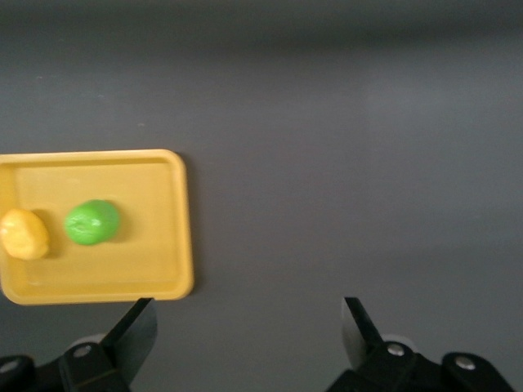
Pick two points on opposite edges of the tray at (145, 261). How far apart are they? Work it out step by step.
True size ≈ 26.9 cm
Edges: (92, 152), (97, 301)
Size in pixels = √((97 - 92)² + (301 - 152)²) = 149 px
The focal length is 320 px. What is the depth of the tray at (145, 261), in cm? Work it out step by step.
Distance from the camera = focal length × true size / size in pixels = 320 × 26.9 / 149 = 57.8 cm
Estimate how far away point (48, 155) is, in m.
0.529
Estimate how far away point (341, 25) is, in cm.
53.0
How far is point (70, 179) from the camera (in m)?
0.557
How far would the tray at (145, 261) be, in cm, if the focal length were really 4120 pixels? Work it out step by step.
Distance from the camera = focal length × true size / size in pixels = 4120 × 26.9 / 149 = 743.8 cm
